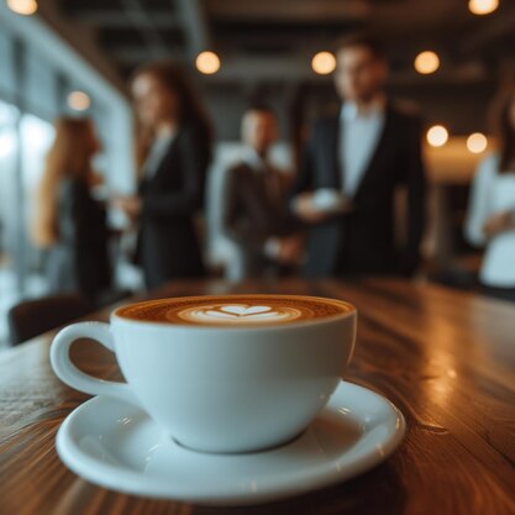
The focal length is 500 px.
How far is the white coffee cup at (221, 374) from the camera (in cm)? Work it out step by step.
Edges: (49, 355), (352, 355)
True size ≈ 18.6 cm
Size in pixels = 352 − 49 = 303 px
Depth = focal length × true size / size in pixels = 500 × 18.6 / 303 = 30.7 cm
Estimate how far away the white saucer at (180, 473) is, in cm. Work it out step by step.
Edges: (59, 458), (404, 436)
True size ≈ 21.2 cm
Size in pixels = √((404 − 59)² + (458 − 436)²) = 346 px
Depth = focal length × true size / size in pixels = 500 × 21.2 / 346 = 30.6 cm
